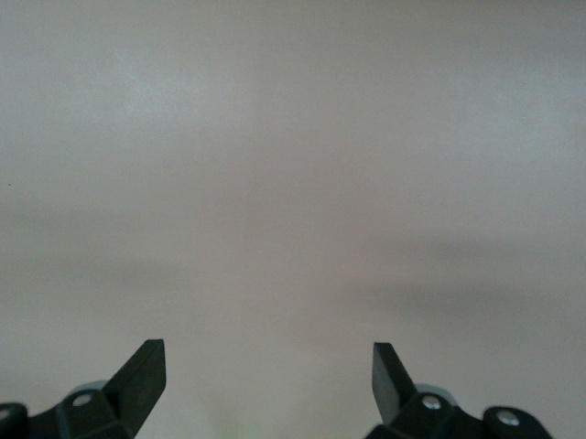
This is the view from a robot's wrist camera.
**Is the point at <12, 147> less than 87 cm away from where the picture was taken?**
yep

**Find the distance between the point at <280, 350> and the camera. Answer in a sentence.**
The estimated depth of the point at <280, 350> from the camera is 58.6 cm.

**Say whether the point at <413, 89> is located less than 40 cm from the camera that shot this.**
nope

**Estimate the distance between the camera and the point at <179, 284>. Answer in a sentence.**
Relative to the camera, the point at <179, 284> sits at a depth of 57.2 cm.

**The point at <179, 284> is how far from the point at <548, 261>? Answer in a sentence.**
Going straight from the point at <548, 261> to the point at <179, 284> covers 57.8 cm.

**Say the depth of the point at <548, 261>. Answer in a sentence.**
Looking through the camera, the point at <548, 261> is about 53.6 cm away.

